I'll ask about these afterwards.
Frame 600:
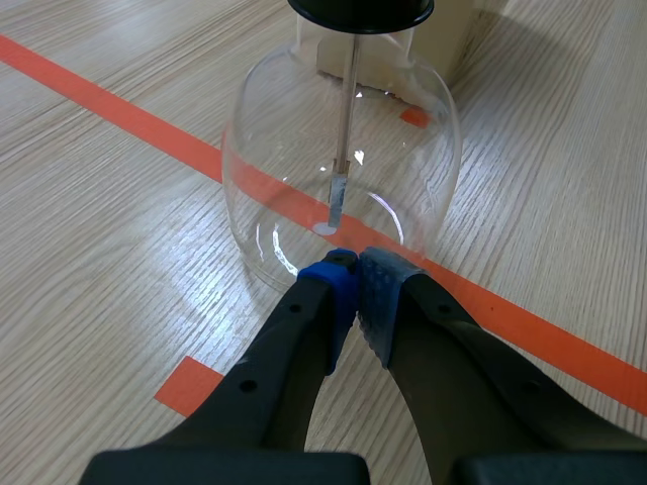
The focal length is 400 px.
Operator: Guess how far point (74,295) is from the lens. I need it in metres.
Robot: 0.173 metres
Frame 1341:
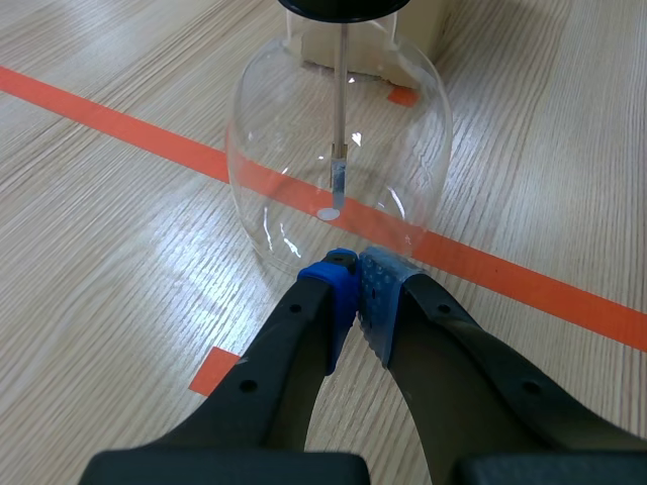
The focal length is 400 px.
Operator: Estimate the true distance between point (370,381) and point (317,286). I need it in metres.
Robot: 0.079 metres
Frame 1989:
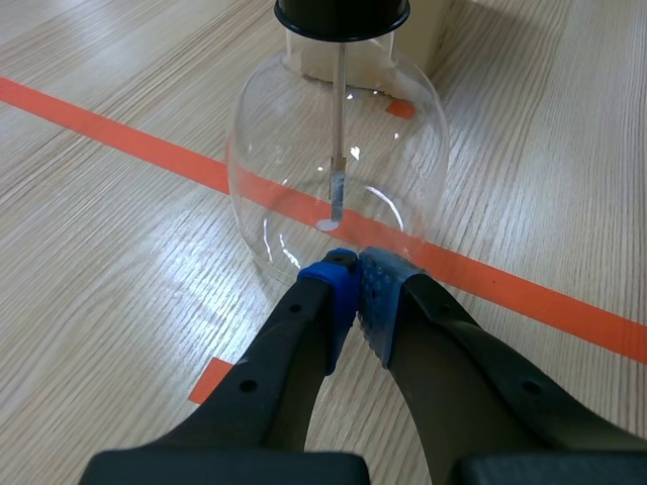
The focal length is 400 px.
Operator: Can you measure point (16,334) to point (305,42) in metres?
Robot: 0.177 metres
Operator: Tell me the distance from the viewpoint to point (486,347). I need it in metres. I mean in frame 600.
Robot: 0.077 metres
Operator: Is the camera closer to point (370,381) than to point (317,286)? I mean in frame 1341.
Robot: no
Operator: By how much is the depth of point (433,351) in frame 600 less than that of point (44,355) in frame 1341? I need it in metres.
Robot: 0.081 metres
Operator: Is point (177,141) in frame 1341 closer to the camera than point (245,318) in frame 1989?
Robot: no
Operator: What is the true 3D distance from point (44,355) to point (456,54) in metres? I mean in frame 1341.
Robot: 0.318 metres
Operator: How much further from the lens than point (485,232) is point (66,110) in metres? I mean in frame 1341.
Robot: 0.050 metres
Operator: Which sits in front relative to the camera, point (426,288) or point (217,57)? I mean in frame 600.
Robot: point (426,288)
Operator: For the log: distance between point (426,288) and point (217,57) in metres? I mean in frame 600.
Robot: 0.256 metres
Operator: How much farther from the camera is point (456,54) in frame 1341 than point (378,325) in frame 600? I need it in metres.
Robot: 0.184 metres
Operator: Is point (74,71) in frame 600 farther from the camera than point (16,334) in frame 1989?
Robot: yes
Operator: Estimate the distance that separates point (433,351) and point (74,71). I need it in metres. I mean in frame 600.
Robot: 0.295 metres
